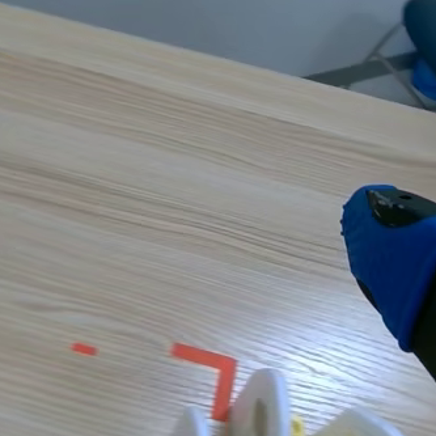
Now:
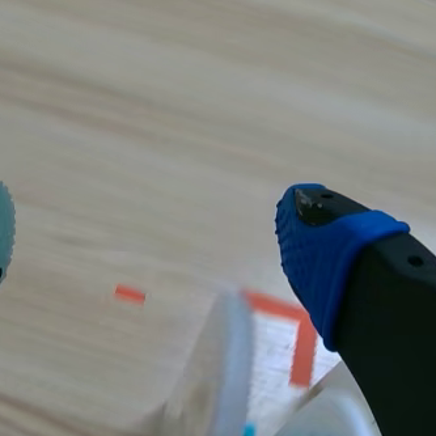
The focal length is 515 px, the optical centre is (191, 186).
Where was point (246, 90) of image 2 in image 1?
[184, 177]
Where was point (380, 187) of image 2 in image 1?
[291, 256]
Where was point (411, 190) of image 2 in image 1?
[316, 257]
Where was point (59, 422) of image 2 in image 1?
out of view
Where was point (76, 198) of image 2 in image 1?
[42, 271]
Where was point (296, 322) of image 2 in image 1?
[218, 370]
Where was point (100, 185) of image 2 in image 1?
[61, 260]
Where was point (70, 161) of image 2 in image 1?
[37, 240]
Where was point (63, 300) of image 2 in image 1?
[30, 356]
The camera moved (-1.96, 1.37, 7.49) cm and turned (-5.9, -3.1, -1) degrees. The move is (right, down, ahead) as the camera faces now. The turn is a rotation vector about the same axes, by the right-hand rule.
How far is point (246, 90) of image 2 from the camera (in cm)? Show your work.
Same point in image 1: (184, 177)
Lens distortion: small
Without the rotation = (184, 177) rotated by (5.9, 3.1, 1) degrees = (213, 124)
Shift in y = 124 - 90 = 34 px
Pixels from centre = 124 - 186 = -62 px
Depth = (focal length * move down - pixels from centre * move ahead) / shift = (515 * 1.37 - (-62) * 7.49) / 34 = (705.55 - (-464.38)) / 34 = 1169.93 / 34 = 34.4 cm
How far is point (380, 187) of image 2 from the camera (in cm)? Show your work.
Same point in image 1: (291, 256)
Lens distortion: small
Without the rotation = (291, 256) rotated by (5.9, 3.1, 1) degrees = (318, 205)
Shift in x = 318 - 380 = -62 px
Pixels from centre = 318 - 191 = 127 px
Depth = (focal length * move right - pixels from centre * move ahead) / shift = (515 * (-1.96) - 127 * 7.49) / (-62) = (-1009.4 - 951.23) / (-62) = -1960.63 / (-62) = 31.6 cm
